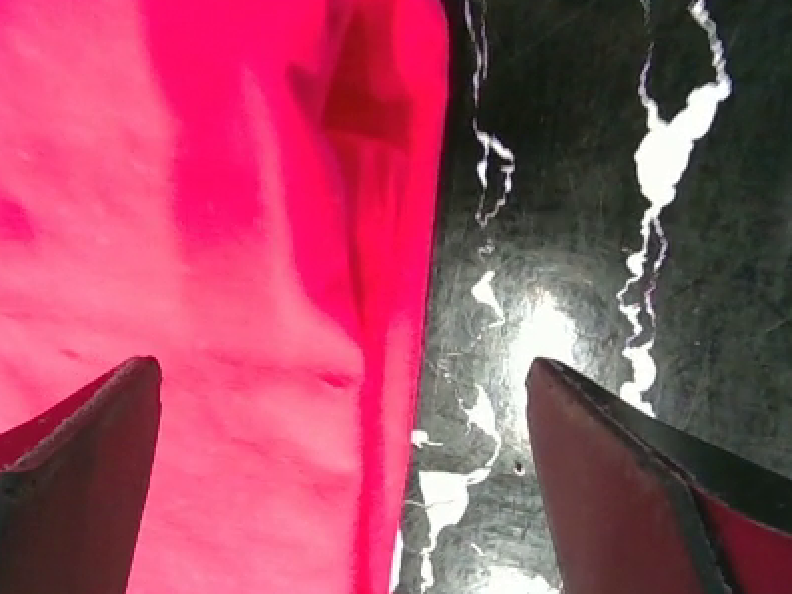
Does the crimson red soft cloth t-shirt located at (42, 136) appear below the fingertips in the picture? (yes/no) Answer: No.
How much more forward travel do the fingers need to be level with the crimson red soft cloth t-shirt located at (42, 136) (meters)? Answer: 0.053
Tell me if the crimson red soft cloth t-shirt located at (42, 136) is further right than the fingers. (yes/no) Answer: No.
